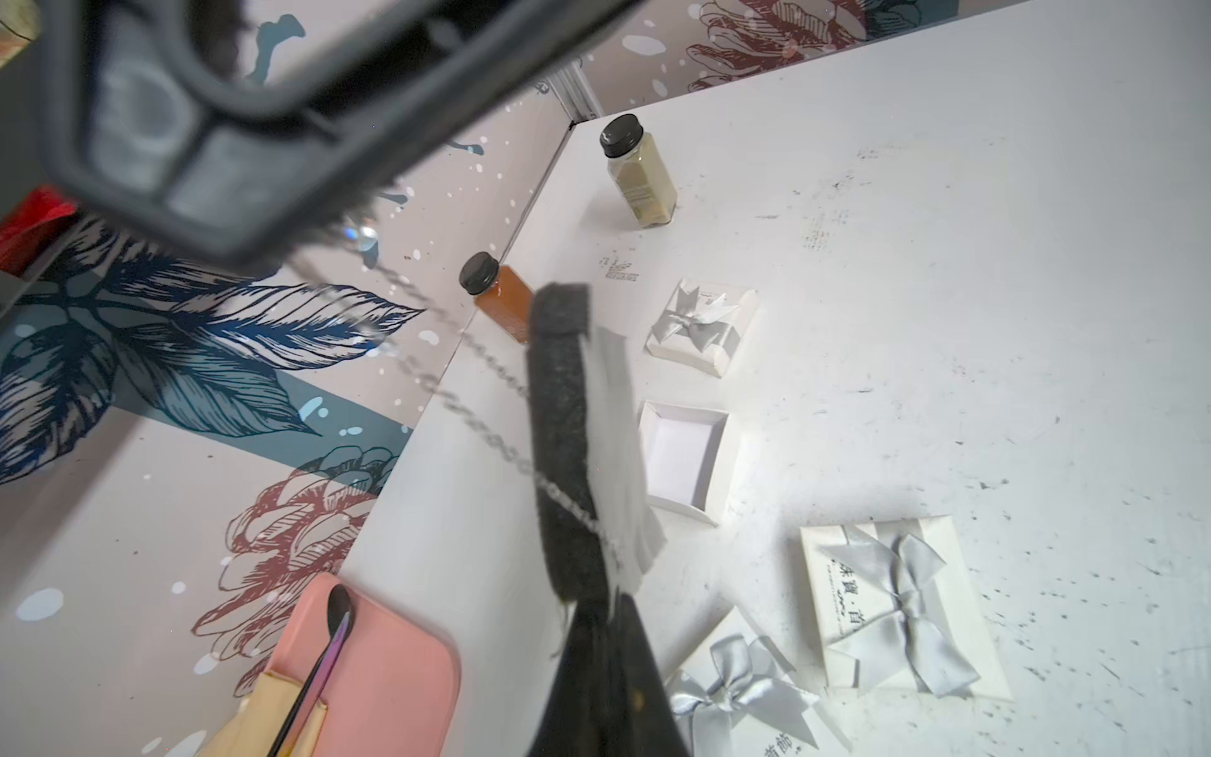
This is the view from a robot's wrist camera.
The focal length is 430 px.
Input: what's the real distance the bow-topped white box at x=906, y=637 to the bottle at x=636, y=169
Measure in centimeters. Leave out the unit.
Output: 39.7
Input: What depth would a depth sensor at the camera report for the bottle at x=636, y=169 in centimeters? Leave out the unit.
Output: 42.7
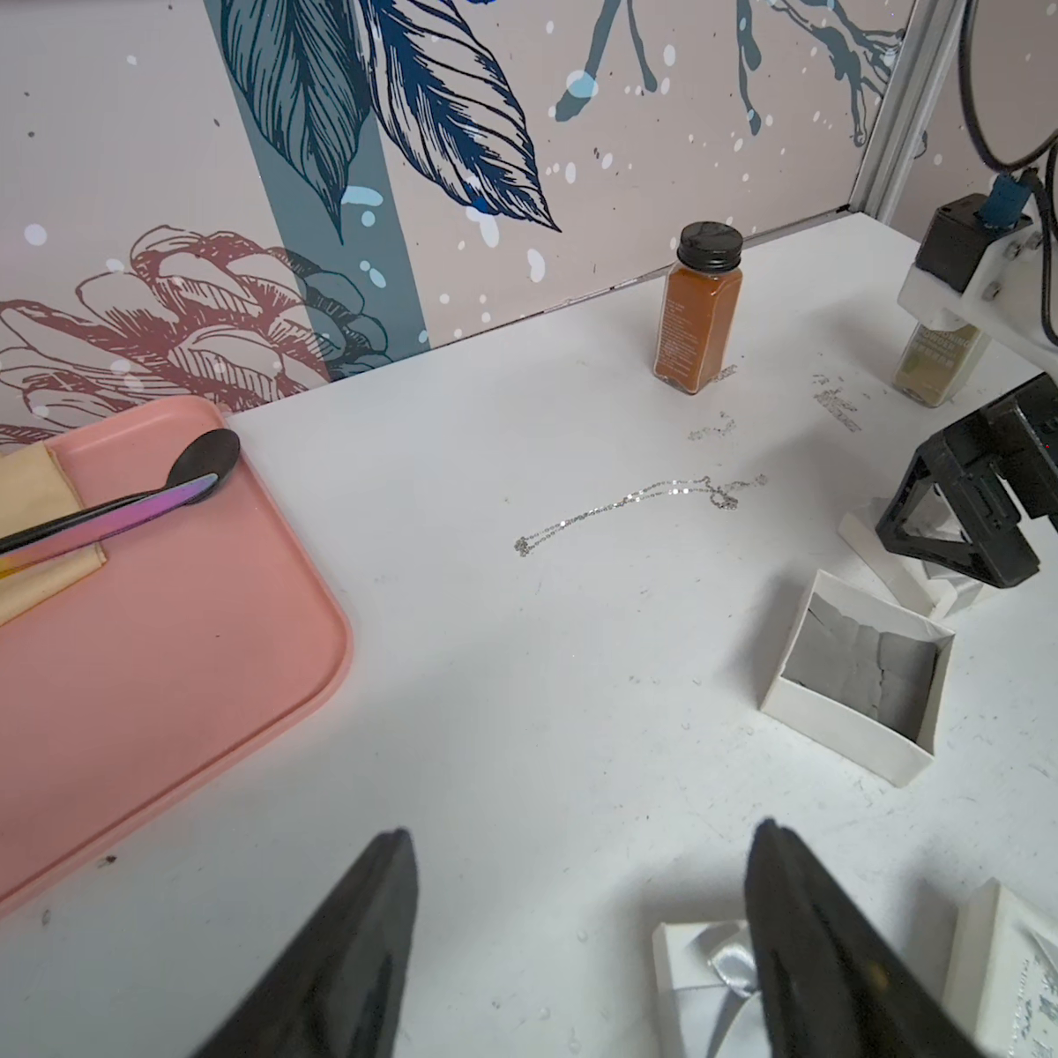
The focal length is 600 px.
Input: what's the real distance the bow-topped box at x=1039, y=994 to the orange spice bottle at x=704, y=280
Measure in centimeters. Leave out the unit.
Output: 36.8
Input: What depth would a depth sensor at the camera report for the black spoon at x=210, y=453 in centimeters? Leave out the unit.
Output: 37.7
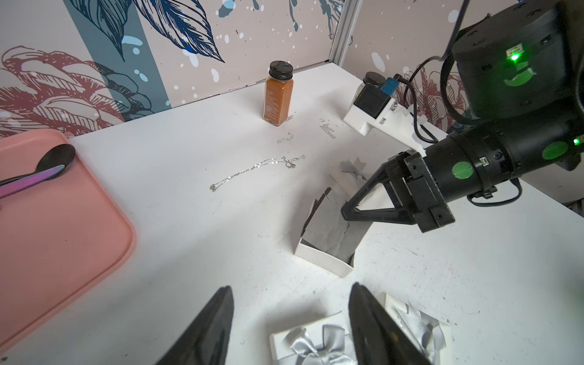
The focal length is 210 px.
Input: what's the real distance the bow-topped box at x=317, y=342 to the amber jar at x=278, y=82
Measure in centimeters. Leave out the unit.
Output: 35.6
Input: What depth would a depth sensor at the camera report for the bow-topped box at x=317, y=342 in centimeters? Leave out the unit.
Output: 19.0
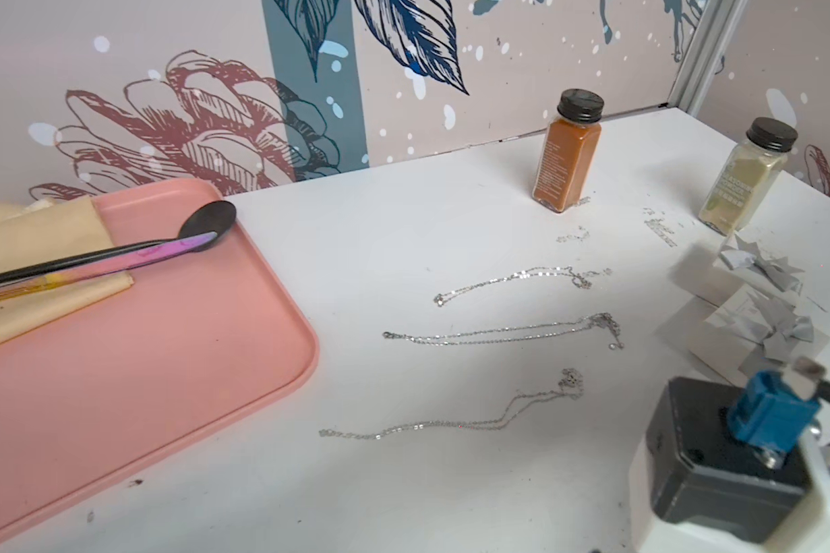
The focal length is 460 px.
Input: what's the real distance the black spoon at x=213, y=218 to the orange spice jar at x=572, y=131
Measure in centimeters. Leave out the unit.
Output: 33.4
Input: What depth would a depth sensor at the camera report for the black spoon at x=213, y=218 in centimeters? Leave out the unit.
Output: 39.0
